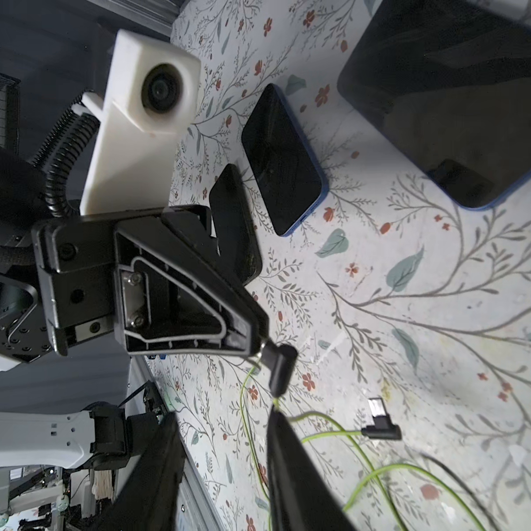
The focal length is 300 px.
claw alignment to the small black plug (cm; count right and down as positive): 1.7, -1.3
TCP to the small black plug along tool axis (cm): 1.2
